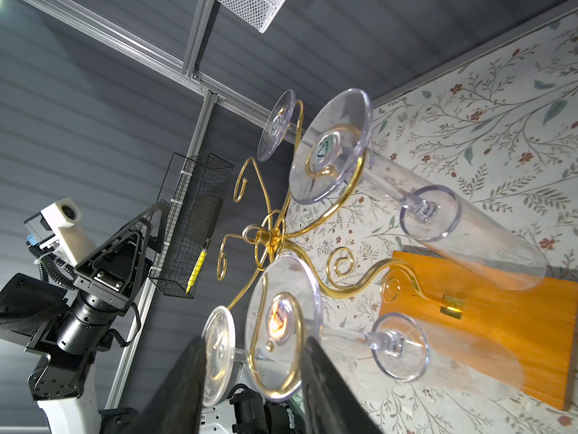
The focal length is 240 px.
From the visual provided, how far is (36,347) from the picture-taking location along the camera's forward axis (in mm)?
256

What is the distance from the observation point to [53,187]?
56.5cm

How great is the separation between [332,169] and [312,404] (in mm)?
103

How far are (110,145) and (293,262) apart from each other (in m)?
0.746

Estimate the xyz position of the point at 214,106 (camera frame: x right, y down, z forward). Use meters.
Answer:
(-0.257, -0.353, 0.795)

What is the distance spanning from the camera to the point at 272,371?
13.8 cm

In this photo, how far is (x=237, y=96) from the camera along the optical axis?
804mm

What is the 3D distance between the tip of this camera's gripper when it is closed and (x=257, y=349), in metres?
0.064

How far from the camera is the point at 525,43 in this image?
0.421m

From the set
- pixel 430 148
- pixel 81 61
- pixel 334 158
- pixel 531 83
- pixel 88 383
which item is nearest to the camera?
pixel 334 158

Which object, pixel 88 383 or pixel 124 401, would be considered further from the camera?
pixel 124 401

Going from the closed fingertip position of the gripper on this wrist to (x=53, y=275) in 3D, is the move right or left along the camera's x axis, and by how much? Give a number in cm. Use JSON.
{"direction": "left", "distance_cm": 27.6}

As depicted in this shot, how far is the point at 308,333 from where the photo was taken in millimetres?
123

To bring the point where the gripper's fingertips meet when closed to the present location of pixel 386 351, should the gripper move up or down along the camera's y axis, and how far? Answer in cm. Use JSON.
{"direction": "down", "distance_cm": 4.3}

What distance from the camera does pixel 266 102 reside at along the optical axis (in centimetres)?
82.3

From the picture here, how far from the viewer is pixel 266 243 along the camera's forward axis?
22.9 centimetres

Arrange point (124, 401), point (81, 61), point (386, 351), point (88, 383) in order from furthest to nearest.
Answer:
point (124, 401), point (81, 61), point (88, 383), point (386, 351)

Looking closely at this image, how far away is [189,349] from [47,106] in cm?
84.0

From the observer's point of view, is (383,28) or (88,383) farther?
(383,28)

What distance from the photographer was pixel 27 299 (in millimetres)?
242

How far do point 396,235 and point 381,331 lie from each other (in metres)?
0.339

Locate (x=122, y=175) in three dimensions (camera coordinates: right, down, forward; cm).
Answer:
(-49.3, -11.5, 65.1)

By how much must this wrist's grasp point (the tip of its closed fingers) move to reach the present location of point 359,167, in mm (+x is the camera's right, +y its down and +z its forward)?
(51, -72, 38)

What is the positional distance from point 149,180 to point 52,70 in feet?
1.192

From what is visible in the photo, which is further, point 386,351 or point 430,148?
point 430,148

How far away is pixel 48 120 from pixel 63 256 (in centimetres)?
55.3

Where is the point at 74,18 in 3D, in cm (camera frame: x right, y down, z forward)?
(-58.5, -50.9, 57.3)
